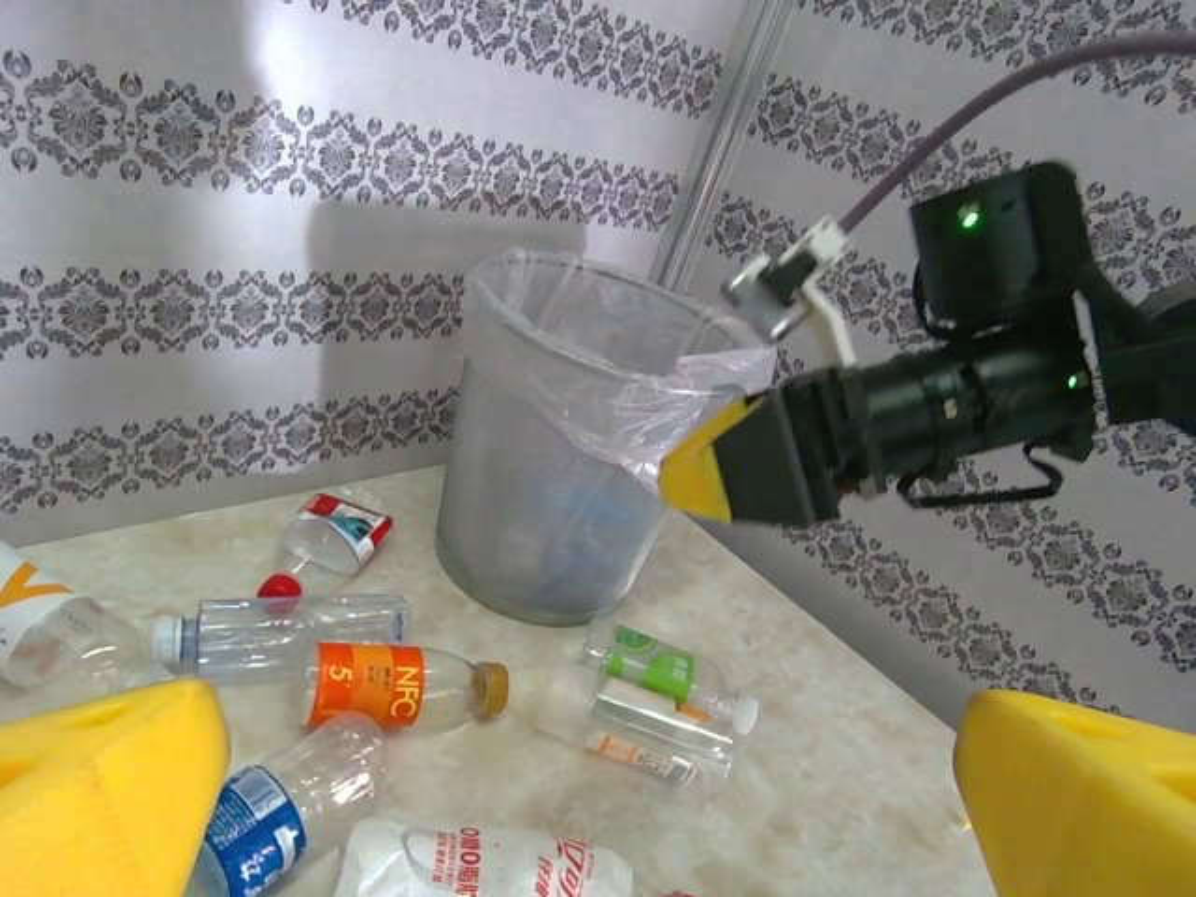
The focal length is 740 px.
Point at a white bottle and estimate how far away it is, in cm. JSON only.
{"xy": [243, 640], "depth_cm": 53.4}
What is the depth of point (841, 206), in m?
0.79
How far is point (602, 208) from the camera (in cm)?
82.7
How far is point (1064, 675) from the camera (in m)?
0.71
